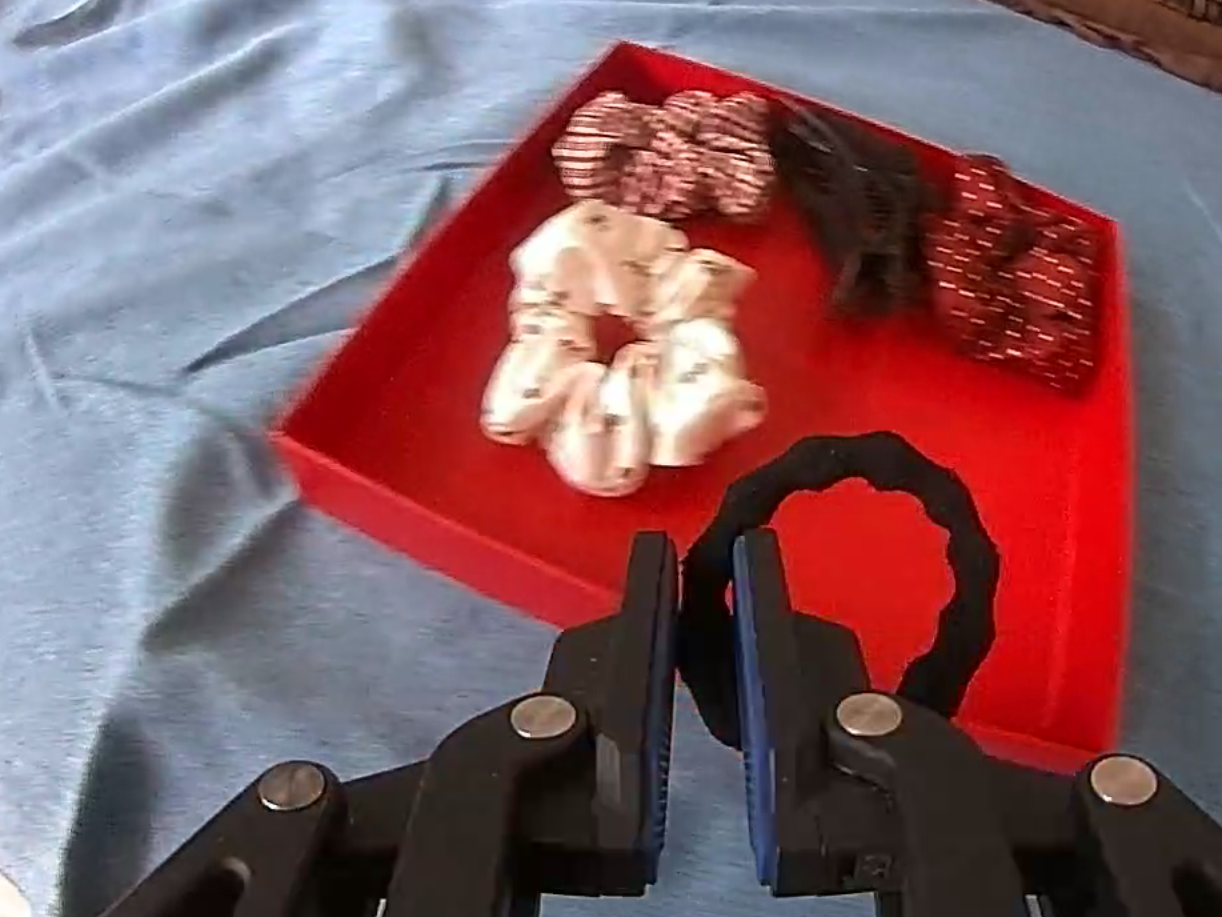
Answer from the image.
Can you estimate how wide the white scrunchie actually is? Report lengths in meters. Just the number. 0.071
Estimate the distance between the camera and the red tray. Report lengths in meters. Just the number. 0.232
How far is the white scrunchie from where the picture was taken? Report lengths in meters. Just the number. 0.228
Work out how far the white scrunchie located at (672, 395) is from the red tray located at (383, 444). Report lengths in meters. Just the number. 0.089
